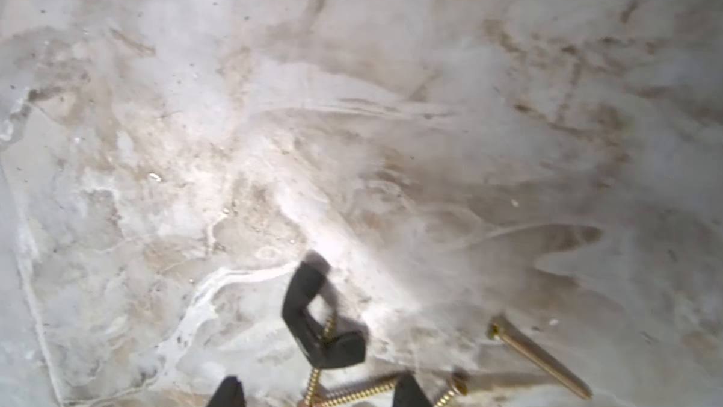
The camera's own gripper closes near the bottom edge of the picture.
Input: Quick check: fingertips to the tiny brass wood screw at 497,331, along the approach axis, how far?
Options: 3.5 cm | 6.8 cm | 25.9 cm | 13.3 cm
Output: 3.5 cm
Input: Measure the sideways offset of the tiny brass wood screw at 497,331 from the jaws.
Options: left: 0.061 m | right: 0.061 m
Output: right: 0.061 m
